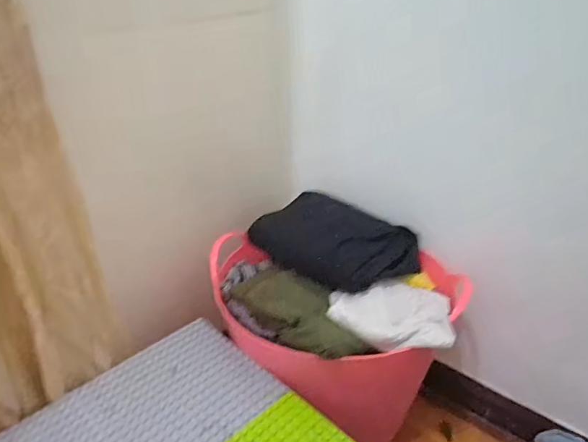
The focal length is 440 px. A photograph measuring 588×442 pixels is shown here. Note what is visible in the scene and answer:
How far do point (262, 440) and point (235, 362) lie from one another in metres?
0.157

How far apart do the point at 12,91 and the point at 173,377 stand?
464mm

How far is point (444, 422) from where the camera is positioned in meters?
0.943

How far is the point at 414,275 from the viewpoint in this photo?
85.5cm

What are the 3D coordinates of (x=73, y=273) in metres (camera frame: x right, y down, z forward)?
(-0.320, 0.080, 0.648)

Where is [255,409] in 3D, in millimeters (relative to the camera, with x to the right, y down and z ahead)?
(-60, 296, 666)

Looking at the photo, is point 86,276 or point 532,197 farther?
point 532,197

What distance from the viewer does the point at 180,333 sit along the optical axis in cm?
81.1

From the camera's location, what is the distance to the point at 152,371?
738 mm

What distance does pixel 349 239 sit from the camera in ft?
2.911

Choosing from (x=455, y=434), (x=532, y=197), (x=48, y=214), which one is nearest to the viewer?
(x=48, y=214)

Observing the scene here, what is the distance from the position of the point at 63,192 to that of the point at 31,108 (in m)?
0.114

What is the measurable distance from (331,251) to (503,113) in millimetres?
389

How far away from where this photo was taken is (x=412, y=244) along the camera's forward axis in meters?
0.845

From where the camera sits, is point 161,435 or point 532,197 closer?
point 161,435

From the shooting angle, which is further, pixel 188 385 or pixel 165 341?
pixel 165 341

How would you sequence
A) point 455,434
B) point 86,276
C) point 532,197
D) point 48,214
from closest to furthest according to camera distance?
point 48,214
point 86,276
point 532,197
point 455,434

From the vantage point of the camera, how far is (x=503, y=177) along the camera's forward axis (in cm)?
81.0

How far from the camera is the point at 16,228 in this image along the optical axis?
56.8 centimetres

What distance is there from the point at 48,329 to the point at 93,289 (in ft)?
0.275

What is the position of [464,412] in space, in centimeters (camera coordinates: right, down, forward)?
(38.8, 43.9, 95.6)

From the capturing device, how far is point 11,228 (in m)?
0.563

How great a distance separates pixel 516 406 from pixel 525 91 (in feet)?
2.137
